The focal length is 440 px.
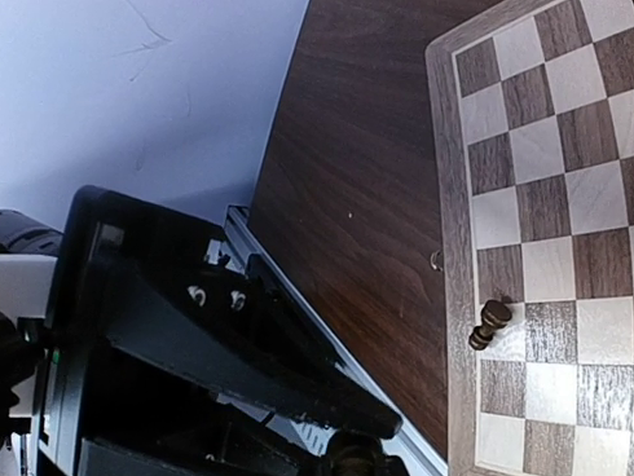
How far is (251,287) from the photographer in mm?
149

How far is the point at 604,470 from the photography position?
0.152 m

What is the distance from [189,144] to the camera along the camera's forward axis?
1.787 feet

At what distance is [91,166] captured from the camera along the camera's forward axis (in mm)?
516

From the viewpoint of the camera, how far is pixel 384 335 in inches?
12.97

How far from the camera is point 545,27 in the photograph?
0.193m

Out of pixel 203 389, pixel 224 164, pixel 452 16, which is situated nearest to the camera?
pixel 203 389

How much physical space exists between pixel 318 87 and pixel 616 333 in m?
0.364

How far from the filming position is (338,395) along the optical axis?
0.335ft

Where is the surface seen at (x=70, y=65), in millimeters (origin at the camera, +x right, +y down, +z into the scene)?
(-292, -202, 435)

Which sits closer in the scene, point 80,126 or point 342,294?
point 342,294

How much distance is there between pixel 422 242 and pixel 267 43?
0.341m

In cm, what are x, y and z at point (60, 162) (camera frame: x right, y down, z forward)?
(-33.3, -9.7, 49.7)

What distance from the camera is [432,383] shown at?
0.284 metres

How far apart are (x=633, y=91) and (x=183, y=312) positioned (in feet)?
0.656

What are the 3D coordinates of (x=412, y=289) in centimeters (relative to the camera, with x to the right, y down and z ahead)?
(6.8, 3.7, 30.9)

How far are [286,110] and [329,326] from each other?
9.96 inches

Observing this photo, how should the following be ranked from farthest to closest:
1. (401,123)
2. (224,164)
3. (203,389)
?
(224,164) → (401,123) → (203,389)

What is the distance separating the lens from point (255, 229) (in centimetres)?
54.3

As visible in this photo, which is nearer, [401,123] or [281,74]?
[401,123]

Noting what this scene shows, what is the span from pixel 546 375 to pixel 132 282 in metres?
0.189

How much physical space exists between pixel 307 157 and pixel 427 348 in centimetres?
23.8

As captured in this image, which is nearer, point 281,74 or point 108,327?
point 108,327
